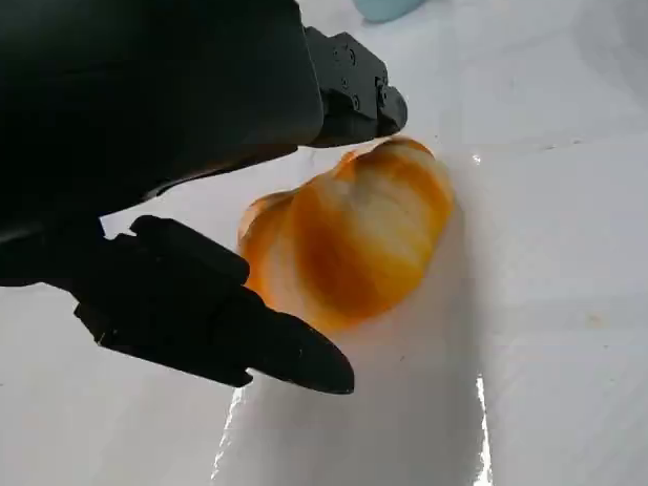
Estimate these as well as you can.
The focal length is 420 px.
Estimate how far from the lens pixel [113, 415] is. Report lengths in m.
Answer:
approximately 0.214 metres
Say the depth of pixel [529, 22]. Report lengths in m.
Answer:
approximately 0.262 metres
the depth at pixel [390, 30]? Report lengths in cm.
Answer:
approximately 34.9 centimetres
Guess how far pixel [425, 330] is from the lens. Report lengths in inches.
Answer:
approximately 6.2 inches
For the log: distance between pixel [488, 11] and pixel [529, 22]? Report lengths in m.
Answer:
approximately 0.045 metres
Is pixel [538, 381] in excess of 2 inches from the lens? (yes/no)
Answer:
yes
